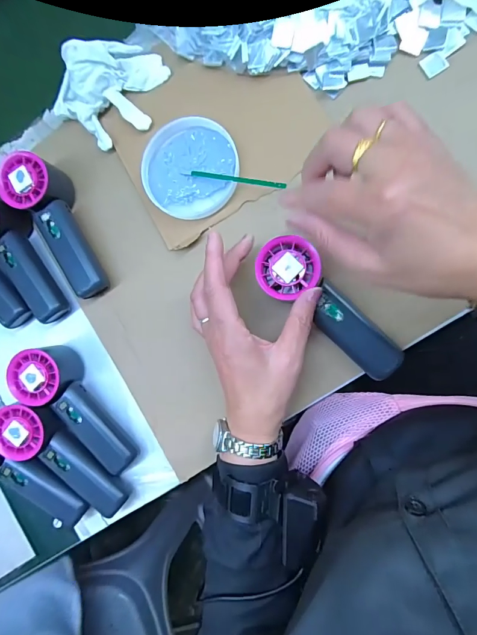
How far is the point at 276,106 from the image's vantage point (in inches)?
15.05

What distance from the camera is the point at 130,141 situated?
0.406 meters

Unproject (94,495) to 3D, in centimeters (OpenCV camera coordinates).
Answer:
(-14.9, 18.5, 37.4)

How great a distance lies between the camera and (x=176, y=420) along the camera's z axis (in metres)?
0.384

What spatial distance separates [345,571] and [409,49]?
440 millimetres

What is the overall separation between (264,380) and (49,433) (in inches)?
9.47

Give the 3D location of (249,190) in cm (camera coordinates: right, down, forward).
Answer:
(1.2, -13.2, 37.3)

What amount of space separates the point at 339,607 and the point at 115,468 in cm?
25.8

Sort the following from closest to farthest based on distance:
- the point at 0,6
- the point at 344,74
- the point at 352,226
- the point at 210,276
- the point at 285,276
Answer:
the point at 352,226 < the point at 210,276 < the point at 285,276 < the point at 344,74 < the point at 0,6

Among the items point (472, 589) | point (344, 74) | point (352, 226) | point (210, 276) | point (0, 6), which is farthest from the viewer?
point (0, 6)

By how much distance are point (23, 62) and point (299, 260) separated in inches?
20.09

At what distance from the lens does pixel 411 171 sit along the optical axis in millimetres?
206

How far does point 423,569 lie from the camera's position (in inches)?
7.06

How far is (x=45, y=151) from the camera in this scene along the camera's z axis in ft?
1.376

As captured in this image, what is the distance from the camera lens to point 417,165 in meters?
0.209

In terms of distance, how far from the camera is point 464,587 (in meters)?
0.163

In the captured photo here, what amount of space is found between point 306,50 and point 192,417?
0.386 meters

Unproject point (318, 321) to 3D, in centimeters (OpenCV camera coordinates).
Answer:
(7.2, 0.4, 32.5)

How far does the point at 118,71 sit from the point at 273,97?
167 mm

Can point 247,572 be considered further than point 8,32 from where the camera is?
No

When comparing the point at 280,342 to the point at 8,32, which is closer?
the point at 280,342

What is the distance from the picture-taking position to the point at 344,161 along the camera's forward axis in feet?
0.735

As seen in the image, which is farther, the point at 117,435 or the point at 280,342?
the point at 117,435
